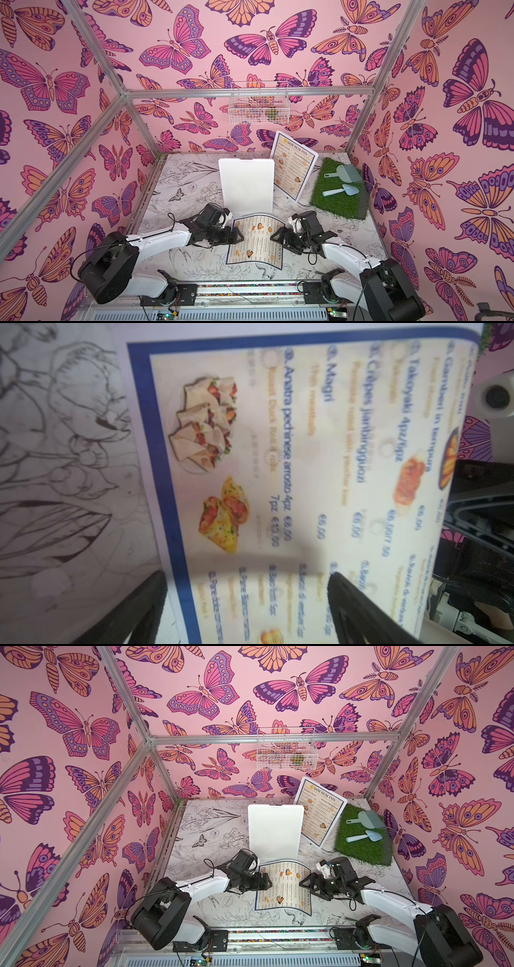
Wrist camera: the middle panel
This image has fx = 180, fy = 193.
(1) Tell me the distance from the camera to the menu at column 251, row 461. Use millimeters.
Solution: Around 87 millimetres
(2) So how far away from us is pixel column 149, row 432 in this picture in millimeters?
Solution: Around 78 millimetres
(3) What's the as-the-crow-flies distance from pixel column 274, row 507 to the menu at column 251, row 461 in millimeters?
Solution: Around 27 millimetres
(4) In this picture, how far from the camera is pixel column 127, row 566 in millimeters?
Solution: Around 86 millimetres
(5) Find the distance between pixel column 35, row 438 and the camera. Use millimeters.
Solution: Around 63 millimetres
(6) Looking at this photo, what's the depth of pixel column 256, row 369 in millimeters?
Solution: Around 77 millimetres
